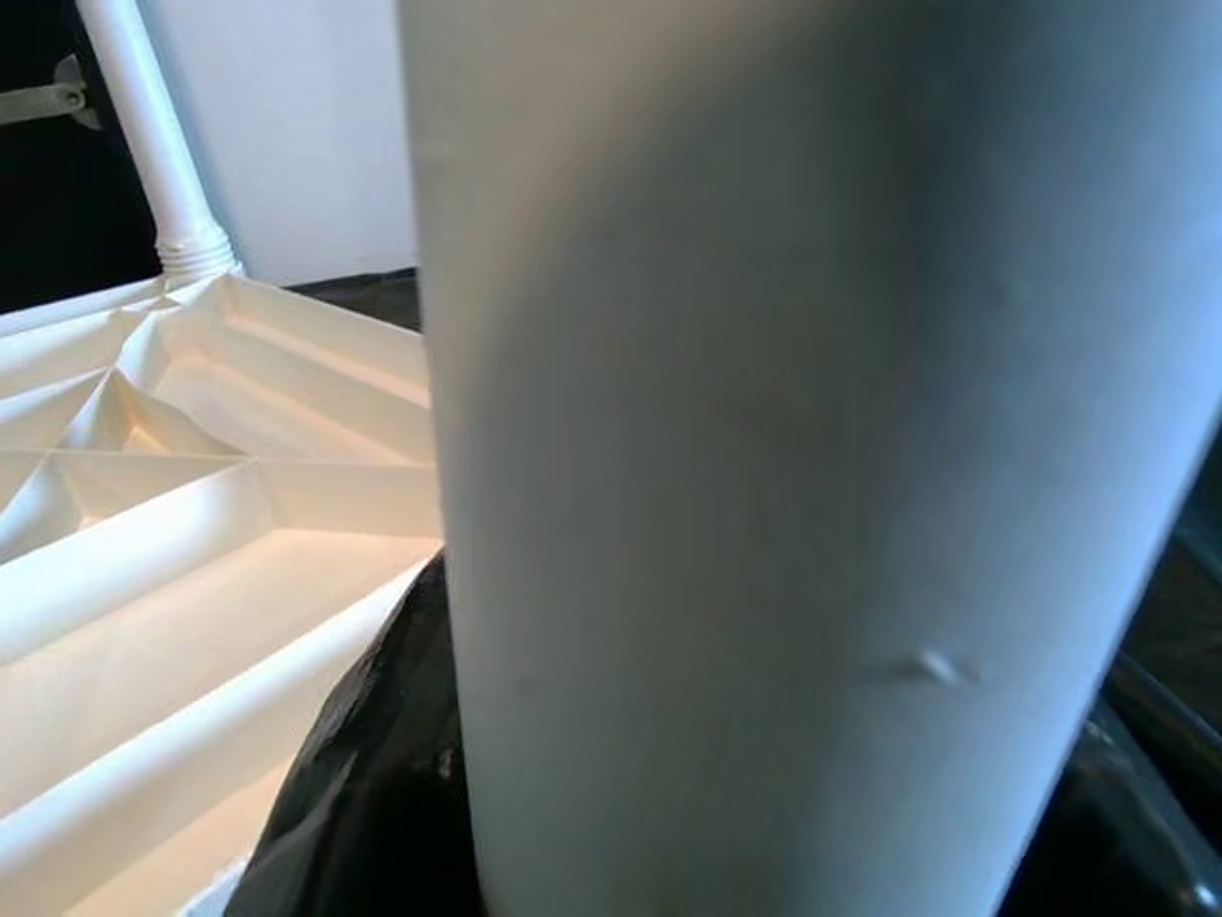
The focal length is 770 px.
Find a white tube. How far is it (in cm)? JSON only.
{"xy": [193, 243], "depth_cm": 56.5}
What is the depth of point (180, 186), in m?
0.552
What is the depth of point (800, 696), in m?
0.055
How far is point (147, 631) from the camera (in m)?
0.241
